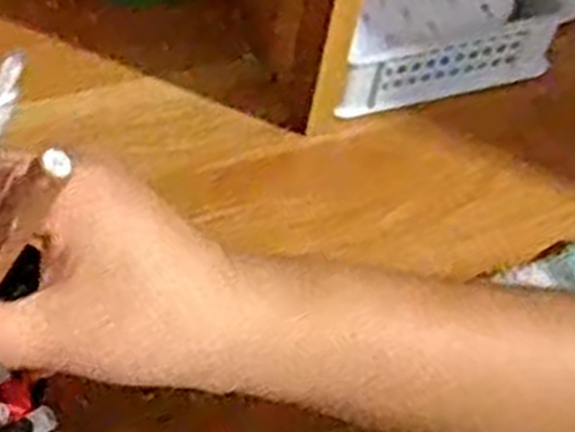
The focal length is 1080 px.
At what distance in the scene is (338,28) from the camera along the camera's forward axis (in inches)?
21.89

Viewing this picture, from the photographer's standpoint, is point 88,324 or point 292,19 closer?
point 88,324

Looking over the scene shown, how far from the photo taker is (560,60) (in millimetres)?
676

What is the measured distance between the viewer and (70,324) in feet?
1.094

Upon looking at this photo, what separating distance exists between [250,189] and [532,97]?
19.2 cm

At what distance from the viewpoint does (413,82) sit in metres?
0.636

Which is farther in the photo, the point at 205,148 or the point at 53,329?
the point at 205,148

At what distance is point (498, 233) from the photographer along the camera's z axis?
610mm

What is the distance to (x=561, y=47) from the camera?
0.675 meters

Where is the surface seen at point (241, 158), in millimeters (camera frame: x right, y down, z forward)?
(-26, -32, 597)

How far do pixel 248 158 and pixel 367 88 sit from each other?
8.5cm

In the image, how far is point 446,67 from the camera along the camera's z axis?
2.097ft

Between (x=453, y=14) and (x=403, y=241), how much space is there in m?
0.136

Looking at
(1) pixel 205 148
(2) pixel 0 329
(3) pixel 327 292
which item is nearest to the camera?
(2) pixel 0 329

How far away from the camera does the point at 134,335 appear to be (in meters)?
0.342

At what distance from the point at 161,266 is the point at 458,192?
0.304m

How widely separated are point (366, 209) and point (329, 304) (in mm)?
238

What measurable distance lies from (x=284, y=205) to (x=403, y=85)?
0.104 meters

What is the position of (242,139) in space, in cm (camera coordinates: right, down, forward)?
(-2.5, -4.3, 60.6)

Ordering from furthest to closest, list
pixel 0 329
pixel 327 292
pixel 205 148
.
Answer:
pixel 205 148, pixel 327 292, pixel 0 329

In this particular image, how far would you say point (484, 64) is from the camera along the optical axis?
647 mm

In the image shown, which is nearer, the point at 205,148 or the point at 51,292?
the point at 51,292

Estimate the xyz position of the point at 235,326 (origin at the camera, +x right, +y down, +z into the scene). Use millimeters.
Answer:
(-17, 36, 352)
